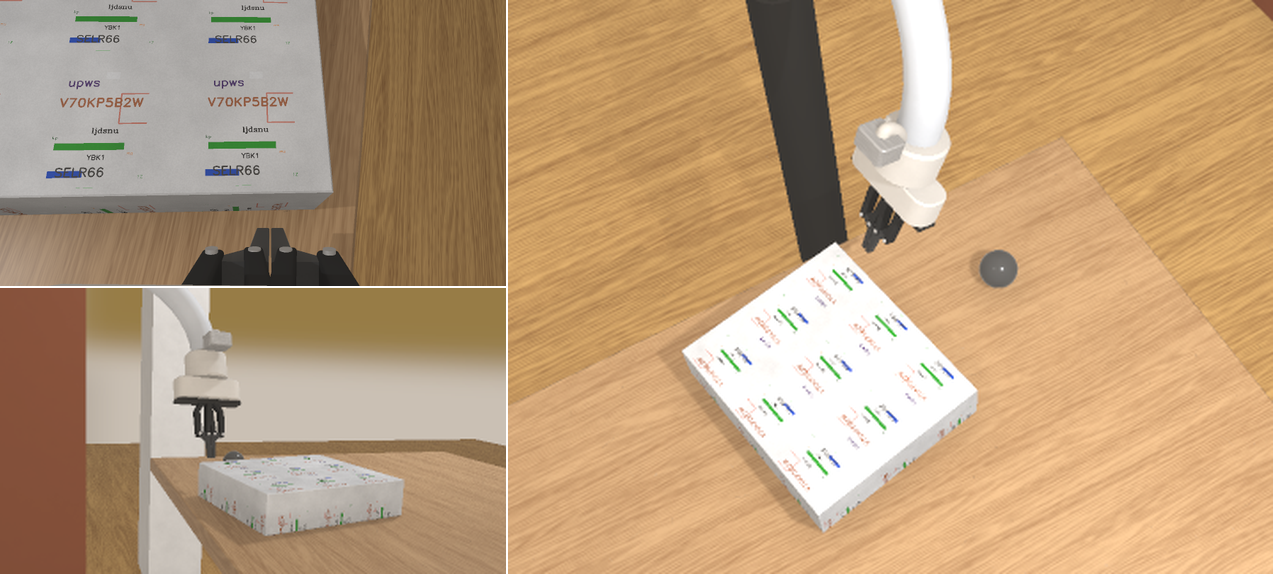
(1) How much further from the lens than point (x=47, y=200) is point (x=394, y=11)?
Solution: 35.7 inches.
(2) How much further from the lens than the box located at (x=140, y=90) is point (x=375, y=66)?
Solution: 32.9 inches.
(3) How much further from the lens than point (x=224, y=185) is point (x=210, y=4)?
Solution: 1.3 inches.
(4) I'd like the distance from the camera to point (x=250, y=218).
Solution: 8.9 inches.
